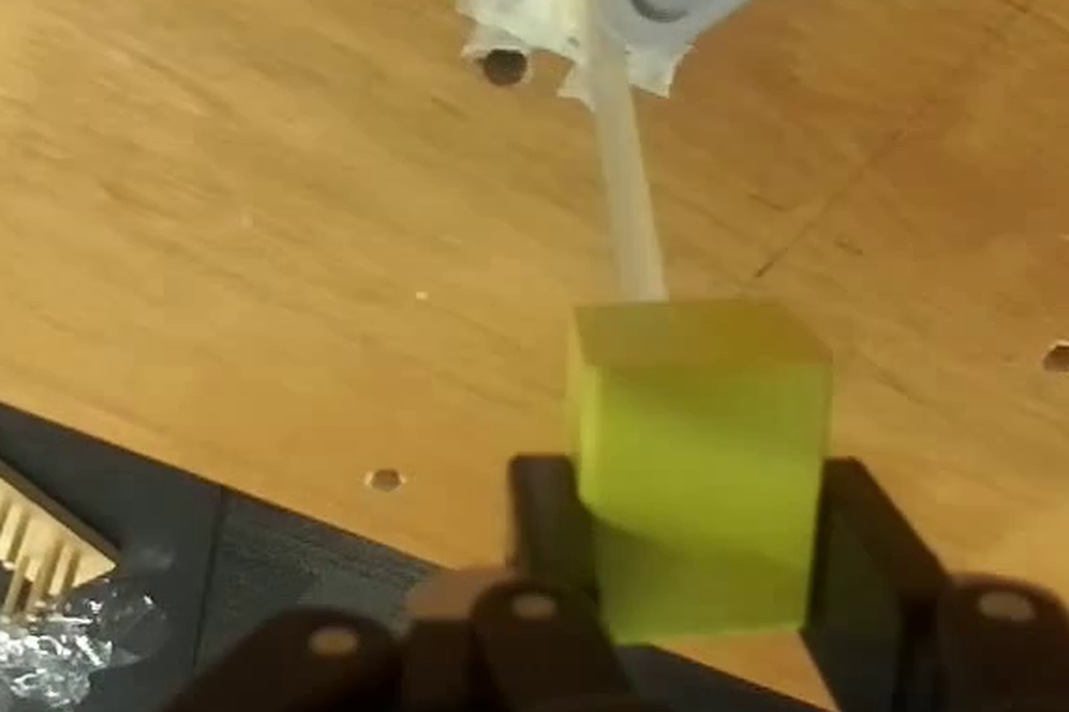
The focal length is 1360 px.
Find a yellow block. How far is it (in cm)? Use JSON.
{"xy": [709, 474], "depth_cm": 15.2}
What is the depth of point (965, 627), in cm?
12.4
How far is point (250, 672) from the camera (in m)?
0.115
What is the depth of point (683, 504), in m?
0.153
